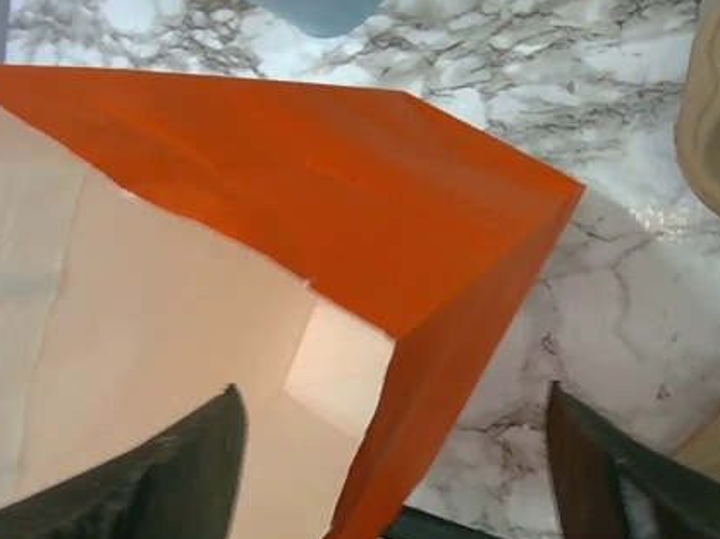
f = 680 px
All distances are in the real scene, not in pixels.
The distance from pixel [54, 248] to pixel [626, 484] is 7 inches.
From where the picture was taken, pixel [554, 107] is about 16 inches away.
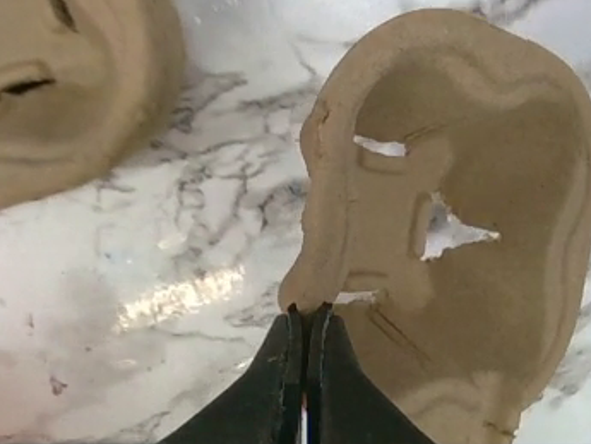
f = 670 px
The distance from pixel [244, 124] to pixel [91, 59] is 3 inches.
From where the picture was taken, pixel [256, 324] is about 11 inches away.
